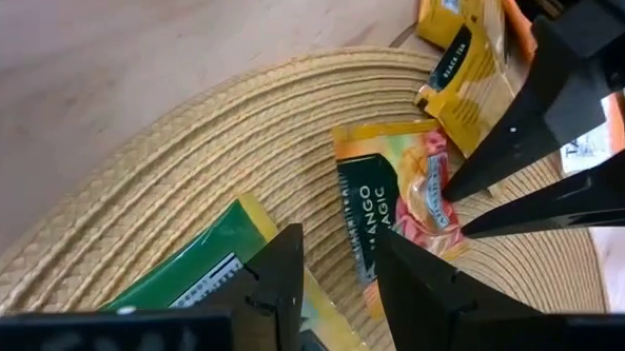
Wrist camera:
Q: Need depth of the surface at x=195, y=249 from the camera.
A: About 9.8 centimeters
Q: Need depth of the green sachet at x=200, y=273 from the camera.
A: About 9.8 centimeters
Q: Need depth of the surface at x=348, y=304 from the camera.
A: About 12.6 centimeters
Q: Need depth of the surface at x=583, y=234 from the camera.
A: About 22.7 centimeters
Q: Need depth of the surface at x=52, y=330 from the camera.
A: About 3.5 centimeters
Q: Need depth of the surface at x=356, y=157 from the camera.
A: About 12.9 centimeters
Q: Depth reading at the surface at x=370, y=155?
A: About 13.2 centimeters
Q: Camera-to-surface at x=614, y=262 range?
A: About 25.3 centimeters
